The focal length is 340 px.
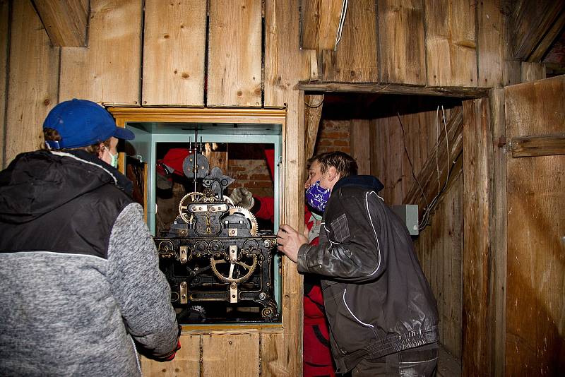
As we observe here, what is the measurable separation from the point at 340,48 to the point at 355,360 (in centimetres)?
162

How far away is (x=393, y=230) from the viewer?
1.73 meters

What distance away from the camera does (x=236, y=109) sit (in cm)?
185

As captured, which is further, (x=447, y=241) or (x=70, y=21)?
(x=447, y=241)

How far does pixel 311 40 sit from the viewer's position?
1.83 m

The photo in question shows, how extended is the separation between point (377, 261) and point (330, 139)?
11.2 ft

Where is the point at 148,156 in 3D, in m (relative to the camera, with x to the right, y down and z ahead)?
(-0.90, -0.22, 2.32)

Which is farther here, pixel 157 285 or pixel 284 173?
pixel 284 173

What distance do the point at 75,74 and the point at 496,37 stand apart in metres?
2.37

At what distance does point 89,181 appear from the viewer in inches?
43.8

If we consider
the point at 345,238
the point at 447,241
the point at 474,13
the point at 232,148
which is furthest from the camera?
the point at 232,148

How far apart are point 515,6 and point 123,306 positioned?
8.37ft

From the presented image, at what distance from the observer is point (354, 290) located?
1679 mm

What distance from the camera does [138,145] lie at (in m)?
2.12

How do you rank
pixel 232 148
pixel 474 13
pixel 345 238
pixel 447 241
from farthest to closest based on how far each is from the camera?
pixel 232 148 > pixel 447 241 > pixel 474 13 > pixel 345 238

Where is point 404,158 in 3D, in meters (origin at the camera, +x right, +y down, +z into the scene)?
(1.36, -0.33, 3.84)

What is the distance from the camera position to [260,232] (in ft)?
7.22

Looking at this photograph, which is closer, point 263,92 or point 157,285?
point 157,285

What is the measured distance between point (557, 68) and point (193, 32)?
2859mm

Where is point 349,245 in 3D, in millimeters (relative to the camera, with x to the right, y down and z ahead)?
(309, 263, 1595)

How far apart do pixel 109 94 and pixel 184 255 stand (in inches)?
36.9

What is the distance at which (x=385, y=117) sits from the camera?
14.1 ft

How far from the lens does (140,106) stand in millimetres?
1820
